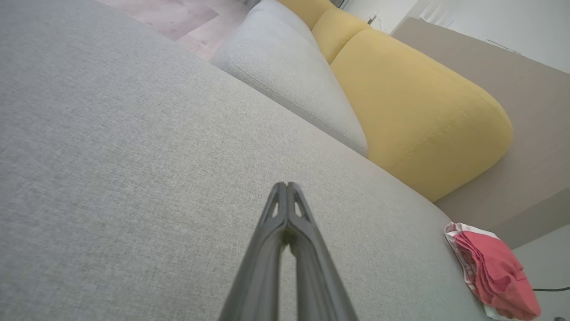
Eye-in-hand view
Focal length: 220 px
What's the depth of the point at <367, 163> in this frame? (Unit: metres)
0.475 meters.
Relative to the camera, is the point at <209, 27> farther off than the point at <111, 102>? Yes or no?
Yes.
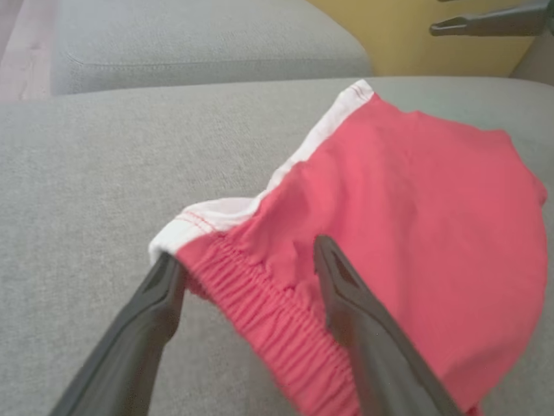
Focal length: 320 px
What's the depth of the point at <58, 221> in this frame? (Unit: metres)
0.175 meters.
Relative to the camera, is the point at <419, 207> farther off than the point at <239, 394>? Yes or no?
Yes.
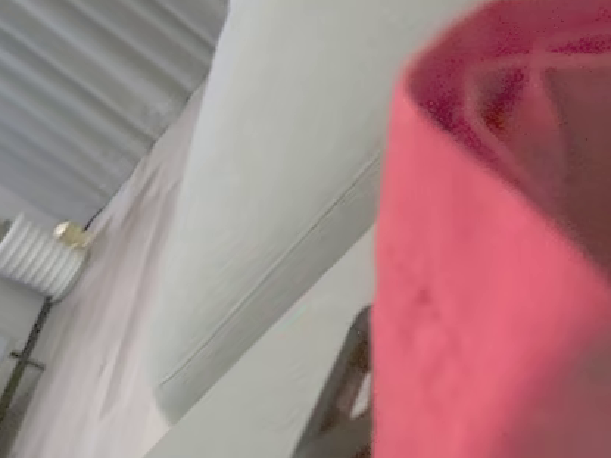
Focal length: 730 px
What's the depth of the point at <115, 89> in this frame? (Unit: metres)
3.981 meters.
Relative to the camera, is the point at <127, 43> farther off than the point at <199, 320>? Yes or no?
Yes.
